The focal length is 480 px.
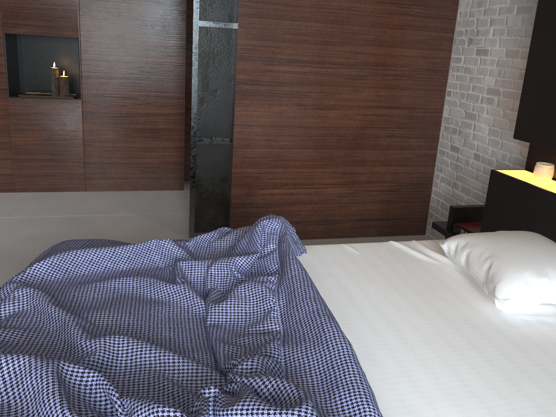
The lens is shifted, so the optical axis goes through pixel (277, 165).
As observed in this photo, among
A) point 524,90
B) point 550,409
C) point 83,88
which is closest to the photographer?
point 550,409

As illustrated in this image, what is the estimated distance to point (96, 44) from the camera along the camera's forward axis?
3.91 meters

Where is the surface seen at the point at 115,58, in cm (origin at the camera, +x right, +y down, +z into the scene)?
(-135, -88, 397)

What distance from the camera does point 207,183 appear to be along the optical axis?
3256mm

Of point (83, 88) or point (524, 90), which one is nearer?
point (524, 90)

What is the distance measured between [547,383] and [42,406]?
1.32 m

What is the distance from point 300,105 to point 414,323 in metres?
1.83

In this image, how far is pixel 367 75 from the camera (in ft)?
10.6

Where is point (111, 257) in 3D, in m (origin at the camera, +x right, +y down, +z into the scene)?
(-0.60, 0.33, 1.73)

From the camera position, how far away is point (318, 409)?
3.50ft

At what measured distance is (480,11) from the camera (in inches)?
120

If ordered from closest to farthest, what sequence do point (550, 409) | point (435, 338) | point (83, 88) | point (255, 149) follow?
point (550, 409), point (435, 338), point (255, 149), point (83, 88)

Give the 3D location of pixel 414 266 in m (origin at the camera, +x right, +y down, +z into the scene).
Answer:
(0.59, 0.44, 2.08)

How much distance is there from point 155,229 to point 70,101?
140 centimetres

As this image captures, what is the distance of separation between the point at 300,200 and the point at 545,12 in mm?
1819

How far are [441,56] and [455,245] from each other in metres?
1.72

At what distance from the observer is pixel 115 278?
5.28 ft

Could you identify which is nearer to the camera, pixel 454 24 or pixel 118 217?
pixel 454 24

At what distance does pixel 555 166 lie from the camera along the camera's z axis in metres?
2.40

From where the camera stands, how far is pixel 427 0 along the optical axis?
3214mm

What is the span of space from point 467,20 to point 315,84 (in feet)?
3.60

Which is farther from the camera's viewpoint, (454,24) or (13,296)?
(454,24)

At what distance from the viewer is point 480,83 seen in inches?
121
